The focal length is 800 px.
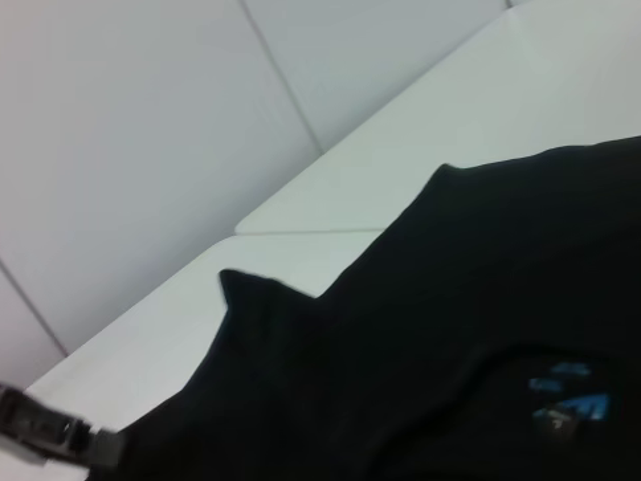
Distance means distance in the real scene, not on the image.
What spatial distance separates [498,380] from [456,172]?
322mm

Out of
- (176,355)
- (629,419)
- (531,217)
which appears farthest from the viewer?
(176,355)

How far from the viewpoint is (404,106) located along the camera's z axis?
1.026 meters

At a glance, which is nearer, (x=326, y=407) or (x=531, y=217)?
(x=326, y=407)

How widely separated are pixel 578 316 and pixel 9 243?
2.028 ft

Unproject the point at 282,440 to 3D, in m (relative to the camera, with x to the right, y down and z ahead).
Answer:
(-0.022, 0.117, 0.478)

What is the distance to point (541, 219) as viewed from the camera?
560 millimetres

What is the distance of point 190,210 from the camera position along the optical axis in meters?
0.951

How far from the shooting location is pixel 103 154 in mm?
893

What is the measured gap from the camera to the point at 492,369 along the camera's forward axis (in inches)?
17.26

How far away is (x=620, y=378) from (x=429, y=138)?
0.507 metres

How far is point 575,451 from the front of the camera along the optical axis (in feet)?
1.162

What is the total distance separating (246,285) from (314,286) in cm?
5.7

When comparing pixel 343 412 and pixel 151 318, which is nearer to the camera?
pixel 343 412

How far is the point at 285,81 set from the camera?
1.008 meters

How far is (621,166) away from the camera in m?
0.569

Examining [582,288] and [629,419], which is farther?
[582,288]

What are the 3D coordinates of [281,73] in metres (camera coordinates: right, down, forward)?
(-0.049, -0.210, 1.005)

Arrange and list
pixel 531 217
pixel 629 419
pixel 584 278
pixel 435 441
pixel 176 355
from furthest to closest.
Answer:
pixel 176 355, pixel 531 217, pixel 584 278, pixel 435 441, pixel 629 419

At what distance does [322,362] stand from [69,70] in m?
0.504

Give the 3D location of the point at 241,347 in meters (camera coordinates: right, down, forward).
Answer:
(-0.058, 0.079, 0.599)

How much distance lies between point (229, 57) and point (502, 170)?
429mm

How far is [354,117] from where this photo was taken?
1068 mm
